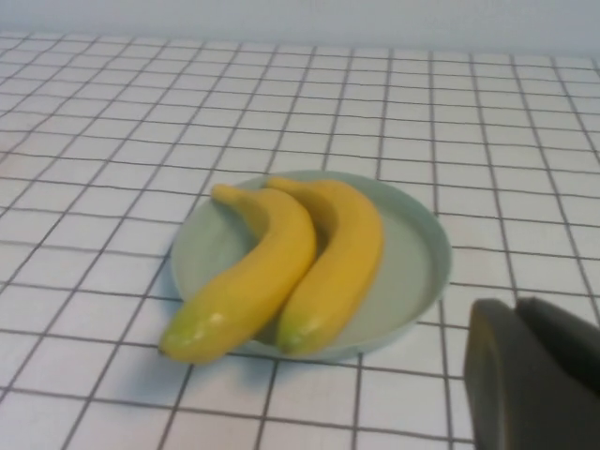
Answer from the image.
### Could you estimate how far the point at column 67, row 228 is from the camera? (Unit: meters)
0.442 meters

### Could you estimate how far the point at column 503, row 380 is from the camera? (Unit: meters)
0.087 meters

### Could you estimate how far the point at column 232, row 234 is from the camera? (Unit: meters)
0.427 meters

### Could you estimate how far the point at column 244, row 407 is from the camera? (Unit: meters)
0.310 meters

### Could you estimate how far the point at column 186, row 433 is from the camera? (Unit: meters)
0.299 meters

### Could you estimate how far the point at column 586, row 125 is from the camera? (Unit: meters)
0.564 meters

